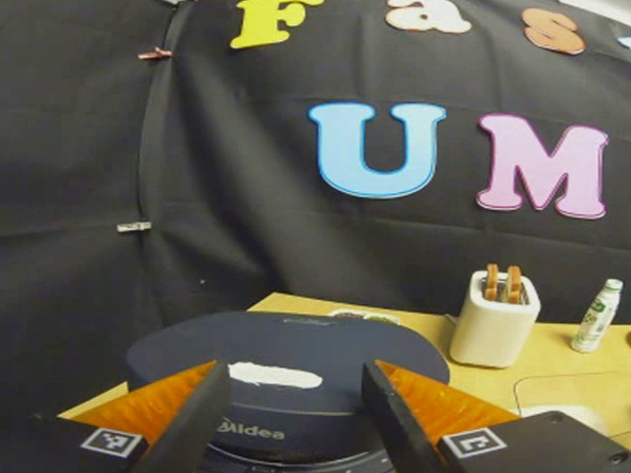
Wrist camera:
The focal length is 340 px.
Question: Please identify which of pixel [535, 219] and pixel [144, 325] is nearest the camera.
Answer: pixel [535, 219]

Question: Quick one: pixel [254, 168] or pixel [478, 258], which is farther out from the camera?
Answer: pixel [254, 168]

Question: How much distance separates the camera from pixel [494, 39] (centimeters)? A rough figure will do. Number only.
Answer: 67

